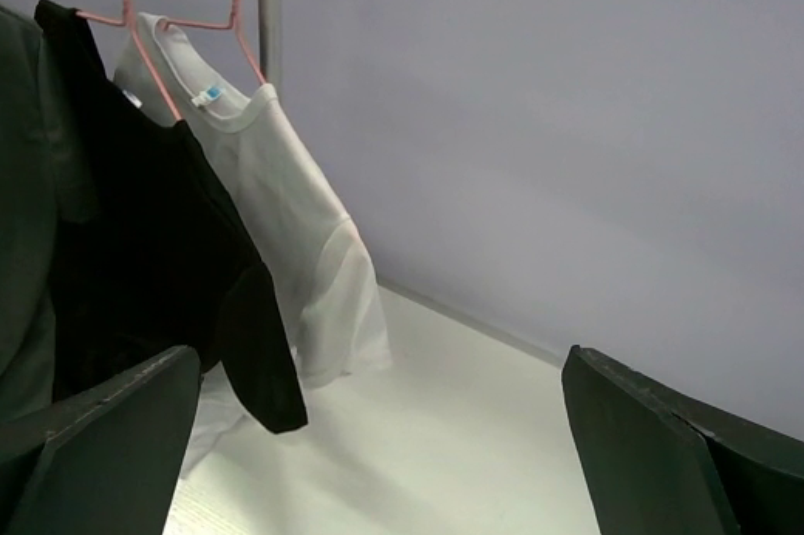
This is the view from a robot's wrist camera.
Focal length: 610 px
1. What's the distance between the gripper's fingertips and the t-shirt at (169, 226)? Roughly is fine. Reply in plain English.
The fingertips are 44 centimetres from the t-shirt at (169, 226).
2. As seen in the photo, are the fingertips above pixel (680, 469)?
Yes.
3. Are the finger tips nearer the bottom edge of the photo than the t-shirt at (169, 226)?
Yes.
